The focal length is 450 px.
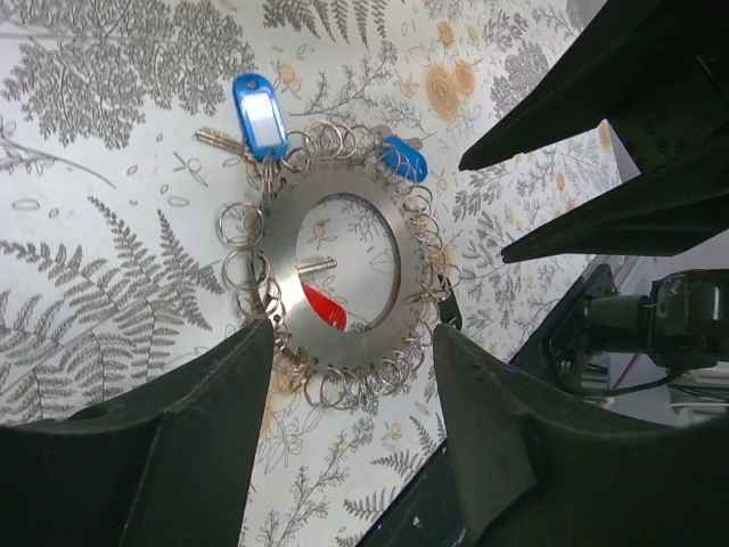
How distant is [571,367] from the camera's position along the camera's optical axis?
45.8 centimetres

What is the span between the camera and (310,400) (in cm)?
25.3

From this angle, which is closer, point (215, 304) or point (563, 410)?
point (563, 410)

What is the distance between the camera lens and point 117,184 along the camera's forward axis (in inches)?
7.69

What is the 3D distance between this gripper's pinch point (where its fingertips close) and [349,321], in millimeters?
129

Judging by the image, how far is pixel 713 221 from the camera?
0.560 ft

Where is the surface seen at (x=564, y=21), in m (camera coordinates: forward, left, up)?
(0.549, -0.260, 0.319)

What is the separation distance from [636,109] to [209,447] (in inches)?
8.51

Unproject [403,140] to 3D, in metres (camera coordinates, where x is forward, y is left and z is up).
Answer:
(0.323, -0.035, 0.099)

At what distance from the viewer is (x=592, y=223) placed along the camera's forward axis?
0.547ft

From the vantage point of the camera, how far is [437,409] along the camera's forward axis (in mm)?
327

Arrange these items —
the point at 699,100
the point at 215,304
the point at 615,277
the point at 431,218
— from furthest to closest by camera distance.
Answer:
the point at 615,277, the point at 431,218, the point at 215,304, the point at 699,100

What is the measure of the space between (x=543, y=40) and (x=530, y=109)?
0.411 metres

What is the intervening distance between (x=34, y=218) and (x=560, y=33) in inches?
23.22

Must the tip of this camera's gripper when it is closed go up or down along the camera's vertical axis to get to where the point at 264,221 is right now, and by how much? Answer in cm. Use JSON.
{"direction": "up", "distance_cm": 4.8}

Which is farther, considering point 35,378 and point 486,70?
point 486,70

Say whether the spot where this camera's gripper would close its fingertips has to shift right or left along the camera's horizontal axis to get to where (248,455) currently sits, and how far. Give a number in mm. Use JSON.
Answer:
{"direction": "left", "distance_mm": 27}

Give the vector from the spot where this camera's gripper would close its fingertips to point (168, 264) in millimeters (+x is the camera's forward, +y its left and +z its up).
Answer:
(58, 86, 24)

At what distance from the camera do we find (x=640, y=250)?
191 mm

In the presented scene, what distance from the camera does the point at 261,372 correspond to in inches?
5.31

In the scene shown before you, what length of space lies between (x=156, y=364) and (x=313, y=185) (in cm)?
12.8

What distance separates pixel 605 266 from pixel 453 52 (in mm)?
339

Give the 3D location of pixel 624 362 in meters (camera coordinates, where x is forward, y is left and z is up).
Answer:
(0.582, -0.354, -0.112)

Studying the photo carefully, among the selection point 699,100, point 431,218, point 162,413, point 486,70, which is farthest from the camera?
point 486,70

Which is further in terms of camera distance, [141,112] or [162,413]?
[141,112]

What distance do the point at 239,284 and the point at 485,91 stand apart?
308mm

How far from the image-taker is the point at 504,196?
16.33 inches
